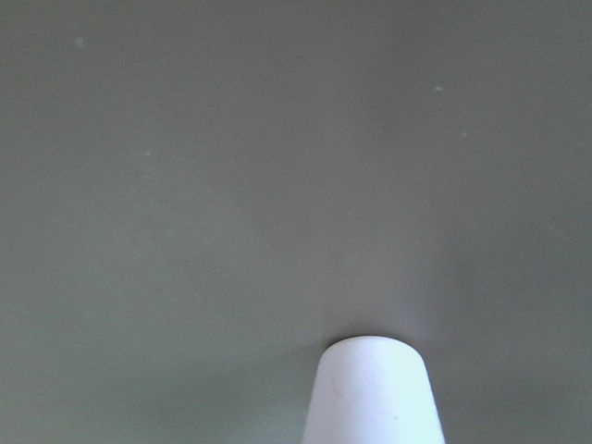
Question: What's the z-distance of pixel [557, 129] from the camera? I need it in inches. Answer in JSON.
Answer: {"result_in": 5.5}

Question: Note to self: check how much farther pixel [101, 293] is from the camera than pixel [101, 136]. I need it in inches. Answer in JSON.
Answer: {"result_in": 2.7}

Question: Pixel [54, 274]: more than 20 inches from the lens or not? Answer in JSON.
Answer: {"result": false}

Question: distance from camera to pixel [35, 141]? I need it in inches. Answer in JSON.
Answer: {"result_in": 6.4}

